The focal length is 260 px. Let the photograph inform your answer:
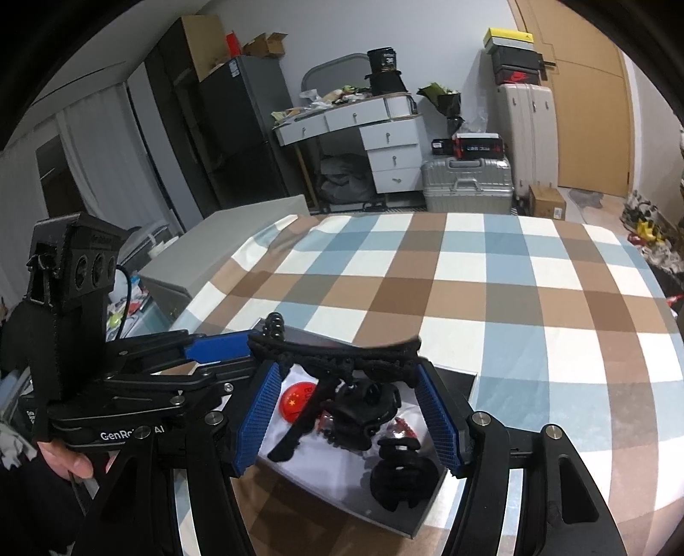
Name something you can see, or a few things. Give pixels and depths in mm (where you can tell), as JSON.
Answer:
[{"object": "black braided band", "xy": [338, 353]}, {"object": "black clip", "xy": [299, 421], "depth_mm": 189}]

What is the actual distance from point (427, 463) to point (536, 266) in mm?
273

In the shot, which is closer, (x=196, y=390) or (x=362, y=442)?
(x=196, y=390)

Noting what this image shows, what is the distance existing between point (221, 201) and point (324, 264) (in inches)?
93.38

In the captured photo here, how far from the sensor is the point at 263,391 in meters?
0.09

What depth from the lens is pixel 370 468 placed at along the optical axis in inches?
6.24

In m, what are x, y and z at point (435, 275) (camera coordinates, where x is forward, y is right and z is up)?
(0.307, 0.105, 0.026)

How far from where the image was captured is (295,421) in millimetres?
194

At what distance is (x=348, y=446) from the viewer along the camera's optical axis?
17.0cm

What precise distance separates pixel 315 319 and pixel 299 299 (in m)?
0.05

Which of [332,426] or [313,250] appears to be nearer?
[332,426]

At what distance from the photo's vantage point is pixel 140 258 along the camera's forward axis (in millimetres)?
1210

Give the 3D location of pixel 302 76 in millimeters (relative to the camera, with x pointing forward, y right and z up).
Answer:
(1534, -369, 1752)

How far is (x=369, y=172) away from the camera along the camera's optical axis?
1.71 m

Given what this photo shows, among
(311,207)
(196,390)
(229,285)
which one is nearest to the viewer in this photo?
(196,390)

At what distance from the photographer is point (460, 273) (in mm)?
297

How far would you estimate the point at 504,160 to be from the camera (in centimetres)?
98.0

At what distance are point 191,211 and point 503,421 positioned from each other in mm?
3211
